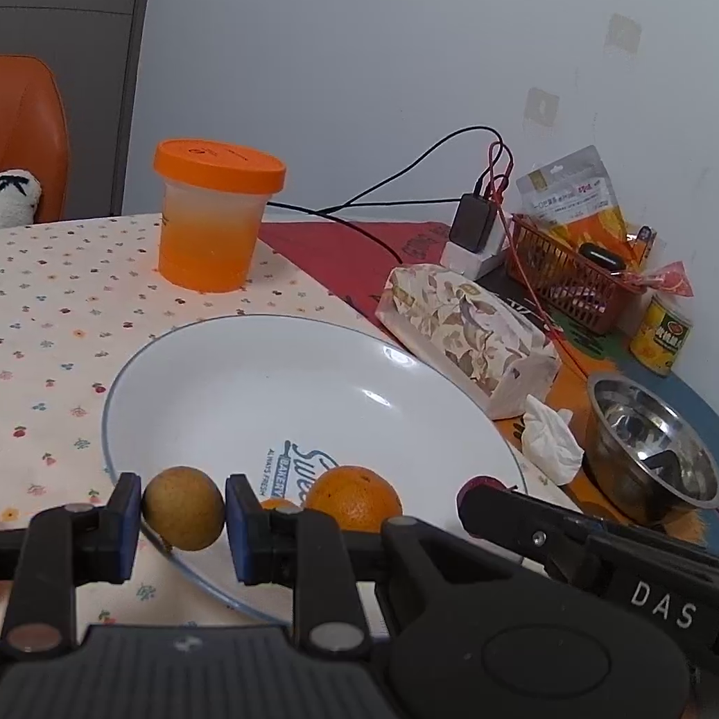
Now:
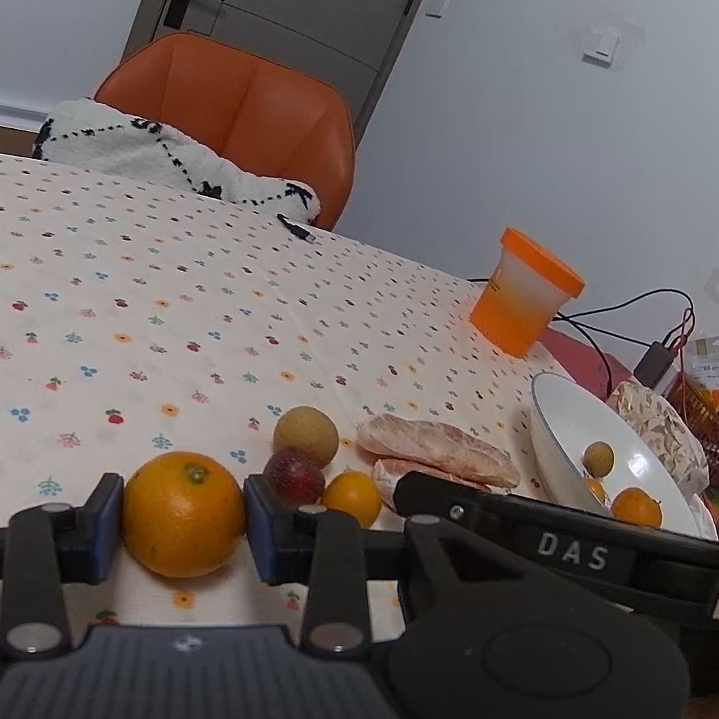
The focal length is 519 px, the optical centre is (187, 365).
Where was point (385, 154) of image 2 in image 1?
[160, 94]
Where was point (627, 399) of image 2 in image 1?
[403, 289]
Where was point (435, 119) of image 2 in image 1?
[196, 42]
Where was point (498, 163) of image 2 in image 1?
[266, 63]
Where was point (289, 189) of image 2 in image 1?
[2, 183]
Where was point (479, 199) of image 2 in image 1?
[257, 106]
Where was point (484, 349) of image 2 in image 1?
[164, 303]
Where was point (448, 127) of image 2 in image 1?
[210, 44]
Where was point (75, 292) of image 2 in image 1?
out of view
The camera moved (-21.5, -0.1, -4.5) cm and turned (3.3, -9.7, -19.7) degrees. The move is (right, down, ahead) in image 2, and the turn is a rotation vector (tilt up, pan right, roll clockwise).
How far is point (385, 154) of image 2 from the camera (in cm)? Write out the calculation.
Same point in image 1: (160, 94)
Lens distortion: too large to triangulate
Depth by eye ≈ 150.3 cm
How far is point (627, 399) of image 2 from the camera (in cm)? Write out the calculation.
Same point in image 1: (403, 289)
Lens distortion: too large to triangulate
Depth by eye ≈ 38.5 cm
